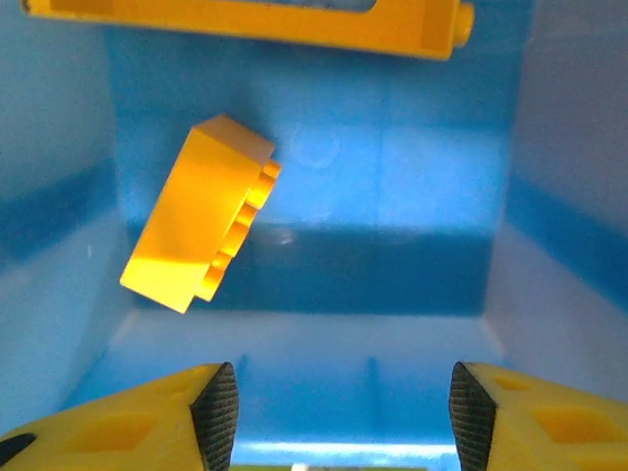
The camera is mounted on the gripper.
The distance from the gripper fingertips to the large blue plastic bin at (481, 205) is what? (Unit: centimetres) Format: JSON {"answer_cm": 7.8}
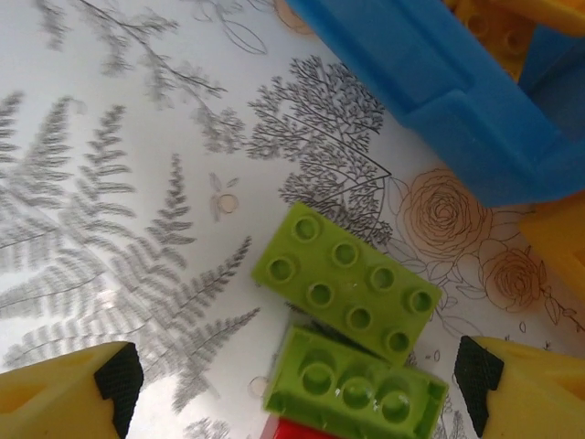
The distance from the gripper fingertips to the blue bin at (417, 58) is what? (Unit: centimetres) Format: JSON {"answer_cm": 8.7}
